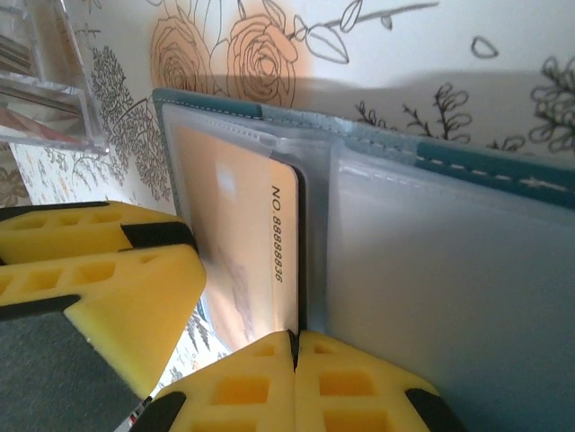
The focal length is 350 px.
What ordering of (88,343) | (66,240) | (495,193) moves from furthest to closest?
(66,240) → (88,343) → (495,193)

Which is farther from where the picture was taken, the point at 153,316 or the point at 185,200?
the point at 185,200

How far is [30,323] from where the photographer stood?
0.244 feet

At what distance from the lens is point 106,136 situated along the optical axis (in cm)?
18.6

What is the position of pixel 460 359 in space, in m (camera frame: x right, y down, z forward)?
(0.031, 0.026, 0.063)

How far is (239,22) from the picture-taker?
87mm

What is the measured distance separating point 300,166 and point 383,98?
0.022 m

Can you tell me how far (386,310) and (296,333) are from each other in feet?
0.091

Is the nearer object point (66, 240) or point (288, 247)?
point (288, 247)

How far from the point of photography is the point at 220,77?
100 mm

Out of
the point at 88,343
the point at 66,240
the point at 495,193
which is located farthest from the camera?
the point at 66,240

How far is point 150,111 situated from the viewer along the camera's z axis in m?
0.139

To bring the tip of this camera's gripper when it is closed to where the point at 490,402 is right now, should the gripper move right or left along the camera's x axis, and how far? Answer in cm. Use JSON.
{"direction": "right", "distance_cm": 3.5}

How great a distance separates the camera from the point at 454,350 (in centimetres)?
6.3

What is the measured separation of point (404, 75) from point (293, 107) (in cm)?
2.9

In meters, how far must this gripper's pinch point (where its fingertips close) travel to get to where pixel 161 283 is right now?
0.041

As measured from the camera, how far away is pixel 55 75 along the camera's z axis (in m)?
0.171

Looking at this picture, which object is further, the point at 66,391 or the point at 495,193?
the point at 66,391

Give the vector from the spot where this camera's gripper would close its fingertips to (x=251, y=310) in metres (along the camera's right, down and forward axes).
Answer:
(-0.013, -0.007, 0.012)

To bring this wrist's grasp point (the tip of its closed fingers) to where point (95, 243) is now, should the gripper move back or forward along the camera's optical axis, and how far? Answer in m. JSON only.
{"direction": "forward", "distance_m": 0.024}

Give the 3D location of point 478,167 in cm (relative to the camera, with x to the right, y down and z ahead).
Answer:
(3.0, -0.8, 5.5)

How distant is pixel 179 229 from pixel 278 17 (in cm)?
7.7

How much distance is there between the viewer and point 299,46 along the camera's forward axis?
7.7 cm

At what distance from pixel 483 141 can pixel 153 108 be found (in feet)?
0.395

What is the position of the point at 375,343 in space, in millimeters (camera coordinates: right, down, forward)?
(19, 28, 76)

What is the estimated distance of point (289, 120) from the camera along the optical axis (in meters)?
0.082
